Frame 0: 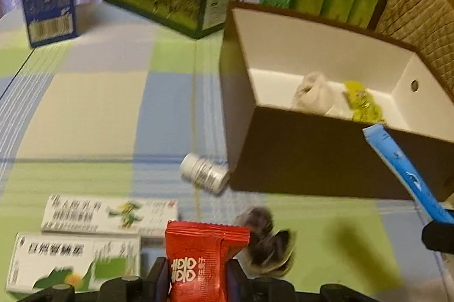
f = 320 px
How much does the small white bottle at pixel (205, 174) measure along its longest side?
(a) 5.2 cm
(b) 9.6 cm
a
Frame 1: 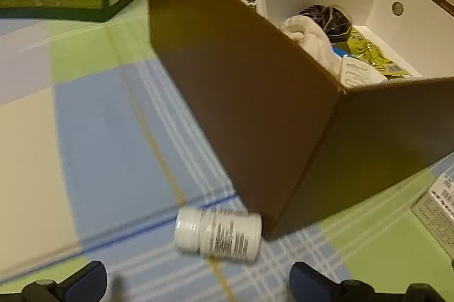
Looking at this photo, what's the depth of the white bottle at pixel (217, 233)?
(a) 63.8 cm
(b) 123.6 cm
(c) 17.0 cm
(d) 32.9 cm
c
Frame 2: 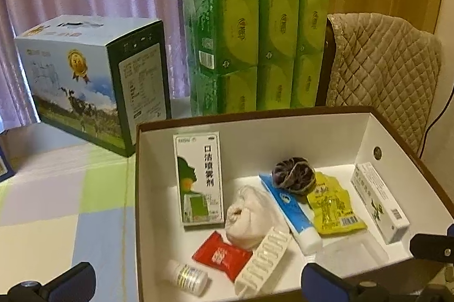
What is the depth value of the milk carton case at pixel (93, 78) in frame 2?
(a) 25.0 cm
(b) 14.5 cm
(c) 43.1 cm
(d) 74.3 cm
c
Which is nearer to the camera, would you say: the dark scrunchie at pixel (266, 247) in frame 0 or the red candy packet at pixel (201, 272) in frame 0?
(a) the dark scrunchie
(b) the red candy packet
b
